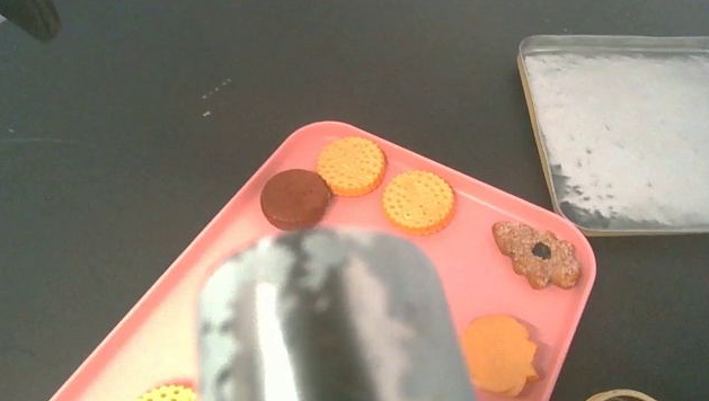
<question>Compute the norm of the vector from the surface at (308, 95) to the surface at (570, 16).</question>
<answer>Around 0.255 meters.</answer>
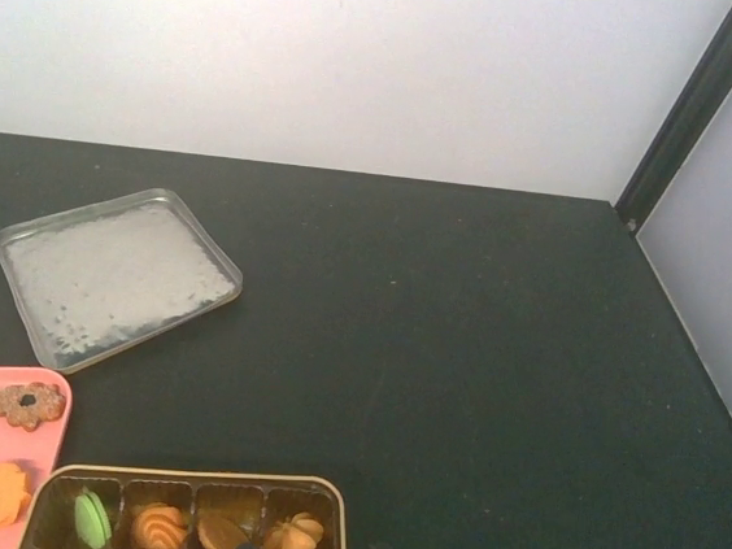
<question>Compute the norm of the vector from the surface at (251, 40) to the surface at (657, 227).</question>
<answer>Around 0.527 meters.</answer>
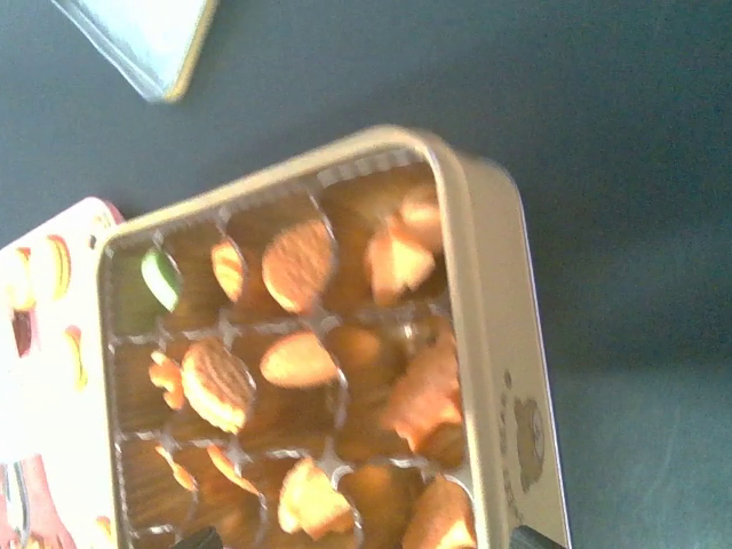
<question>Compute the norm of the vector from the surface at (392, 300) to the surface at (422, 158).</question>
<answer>Around 0.043 meters.</answer>
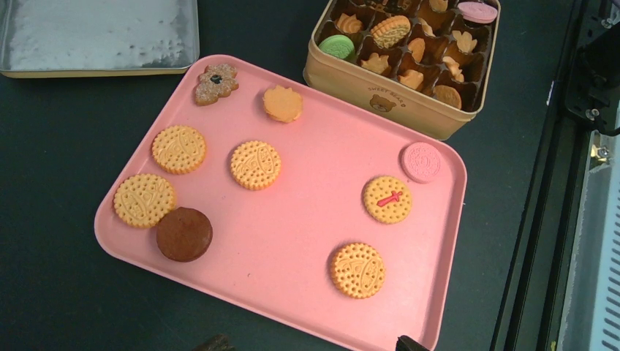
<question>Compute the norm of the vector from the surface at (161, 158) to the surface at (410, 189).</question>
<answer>Around 0.239 meters.</answer>
